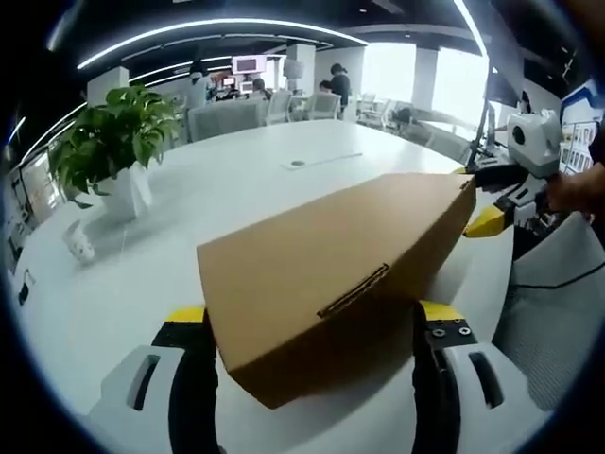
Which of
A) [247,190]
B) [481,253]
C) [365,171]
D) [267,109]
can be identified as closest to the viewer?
[481,253]

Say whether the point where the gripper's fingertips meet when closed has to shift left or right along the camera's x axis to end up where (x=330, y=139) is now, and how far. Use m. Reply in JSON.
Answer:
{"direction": "right", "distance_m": 0.084}

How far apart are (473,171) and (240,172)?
0.525 meters

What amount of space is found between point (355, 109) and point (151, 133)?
4579mm

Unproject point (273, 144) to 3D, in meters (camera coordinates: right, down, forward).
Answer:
(-0.143, -0.288, 0.724)

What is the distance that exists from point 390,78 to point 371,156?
5270 millimetres

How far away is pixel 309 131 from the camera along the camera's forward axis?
89.3 cm

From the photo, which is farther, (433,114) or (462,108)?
(433,114)

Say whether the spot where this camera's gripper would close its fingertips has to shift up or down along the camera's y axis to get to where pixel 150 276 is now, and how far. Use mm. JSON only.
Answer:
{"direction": "down", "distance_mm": 40}

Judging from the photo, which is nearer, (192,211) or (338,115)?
(192,211)

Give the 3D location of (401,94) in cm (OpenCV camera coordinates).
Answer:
(232.6, -323.2, 405.9)

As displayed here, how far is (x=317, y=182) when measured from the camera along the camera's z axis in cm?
47.9

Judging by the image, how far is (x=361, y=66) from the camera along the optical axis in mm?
4417

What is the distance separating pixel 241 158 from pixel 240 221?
1.121 ft

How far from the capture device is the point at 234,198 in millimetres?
415

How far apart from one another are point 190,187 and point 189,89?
7.903 ft

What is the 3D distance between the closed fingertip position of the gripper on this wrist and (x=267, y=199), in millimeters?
317

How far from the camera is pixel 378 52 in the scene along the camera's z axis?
12.847 ft

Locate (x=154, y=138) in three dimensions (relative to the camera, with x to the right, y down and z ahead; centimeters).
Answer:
(-33.5, -17.3, 30.6)

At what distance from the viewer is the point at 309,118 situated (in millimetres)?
2864

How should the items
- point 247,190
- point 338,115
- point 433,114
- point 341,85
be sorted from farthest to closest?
1. point 433,114
2. point 338,115
3. point 341,85
4. point 247,190

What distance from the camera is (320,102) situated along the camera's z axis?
2.685 metres

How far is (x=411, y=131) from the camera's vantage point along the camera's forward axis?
3.897 meters

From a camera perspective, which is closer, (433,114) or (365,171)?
(365,171)

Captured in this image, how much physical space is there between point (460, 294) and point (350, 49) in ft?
22.242

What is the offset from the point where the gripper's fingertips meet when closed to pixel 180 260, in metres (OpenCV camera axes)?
(-0.208, 0.015, 0.144)

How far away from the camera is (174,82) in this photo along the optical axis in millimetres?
3836
